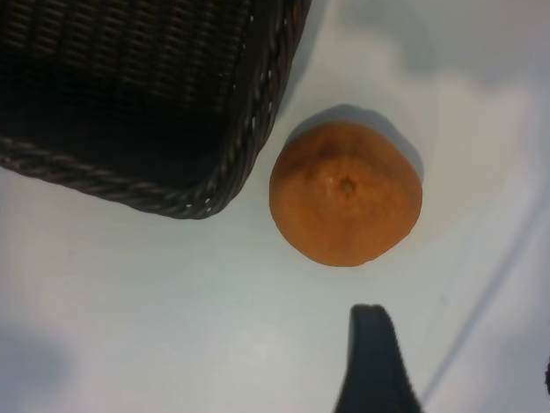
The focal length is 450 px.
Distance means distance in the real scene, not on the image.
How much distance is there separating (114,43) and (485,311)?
32.7 cm

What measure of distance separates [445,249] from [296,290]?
11.1 cm

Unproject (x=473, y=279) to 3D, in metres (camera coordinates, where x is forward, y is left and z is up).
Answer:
(0.322, -0.140, -0.052)

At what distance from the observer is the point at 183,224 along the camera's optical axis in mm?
338

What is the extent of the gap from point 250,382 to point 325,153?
7.36 inches

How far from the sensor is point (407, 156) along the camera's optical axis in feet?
1.044

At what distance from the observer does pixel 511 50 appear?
0.306 m

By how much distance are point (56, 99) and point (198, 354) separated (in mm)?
217

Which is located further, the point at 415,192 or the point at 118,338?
the point at 118,338

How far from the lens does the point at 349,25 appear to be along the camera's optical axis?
1.031 ft

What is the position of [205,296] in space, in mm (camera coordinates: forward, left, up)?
(342, 52, -68)

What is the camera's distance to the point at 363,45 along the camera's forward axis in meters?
0.314

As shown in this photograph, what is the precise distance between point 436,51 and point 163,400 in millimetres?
326

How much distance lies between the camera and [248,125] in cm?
24.0

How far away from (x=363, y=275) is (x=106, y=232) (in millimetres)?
195

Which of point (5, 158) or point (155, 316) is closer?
point (5, 158)

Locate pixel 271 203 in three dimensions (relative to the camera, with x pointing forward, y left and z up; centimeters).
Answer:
(30.5, 0.2, 0.2)

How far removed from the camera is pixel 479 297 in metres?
0.323

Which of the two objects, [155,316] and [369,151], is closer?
[369,151]

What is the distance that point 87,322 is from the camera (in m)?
0.353

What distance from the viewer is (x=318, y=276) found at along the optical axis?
33.3 centimetres
